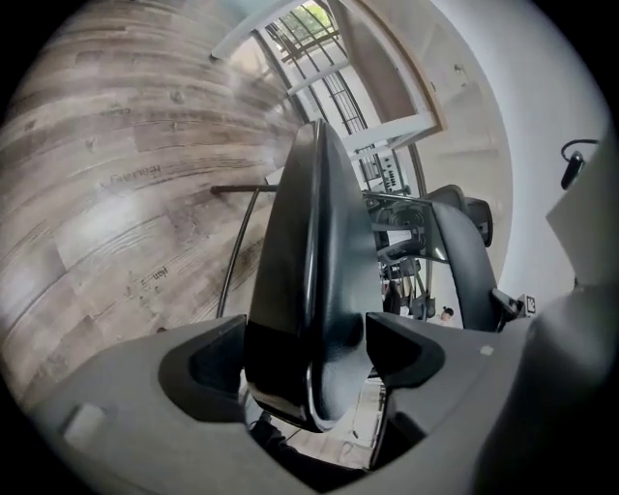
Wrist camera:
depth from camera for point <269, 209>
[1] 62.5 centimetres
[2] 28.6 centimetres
1
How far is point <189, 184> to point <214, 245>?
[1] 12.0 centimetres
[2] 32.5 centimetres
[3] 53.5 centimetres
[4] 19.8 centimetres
4
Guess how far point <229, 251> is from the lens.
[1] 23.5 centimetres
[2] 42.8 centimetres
2
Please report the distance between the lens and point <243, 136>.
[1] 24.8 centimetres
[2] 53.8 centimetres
2
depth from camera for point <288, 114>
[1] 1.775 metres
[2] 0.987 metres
2
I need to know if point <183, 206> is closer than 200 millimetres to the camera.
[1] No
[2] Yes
1
